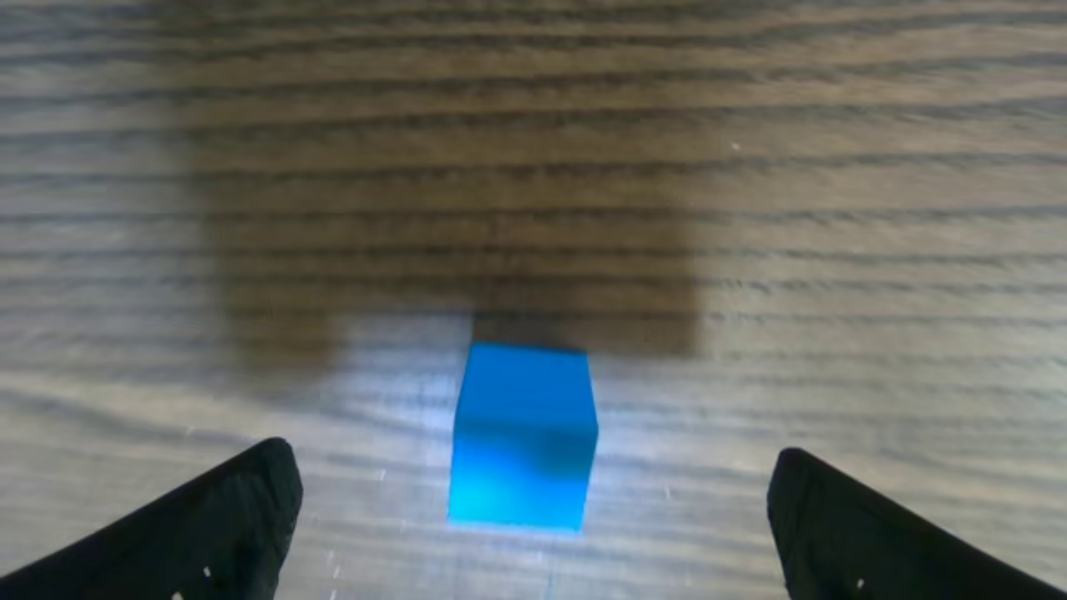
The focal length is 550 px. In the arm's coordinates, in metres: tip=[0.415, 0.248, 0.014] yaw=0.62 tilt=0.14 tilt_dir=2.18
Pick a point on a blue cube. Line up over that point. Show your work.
Blue cube: pixel (524, 435)
Going straight down, the gripper lands at: (533, 468)
Offset right in the image ≈ -0.002 m
Offset up in the image ≈ 0.006 m
Image right, in the arm's axes = (cos(yaw), sin(yaw)) = (cos(0.62), sin(0.62)) = (0.814, 0.581)
Image up, in the arm's axes = (-sin(yaw), cos(yaw)) = (-0.581, 0.814)
Move = offset right · image right + offset up · image up = -0.002 · (0.814, 0.581) + 0.006 · (-0.581, 0.814) = (-0.005, 0.004) m
Goal = tip + move = (0.415, 0.248) + (-0.005, 0.004) = (0.410, 0.252) m
Distance to move = √((-0.005)² + 0.004²) = 0.006 m
Already lined up (within 0.02 m)? 0.006 < 0.02, so yes
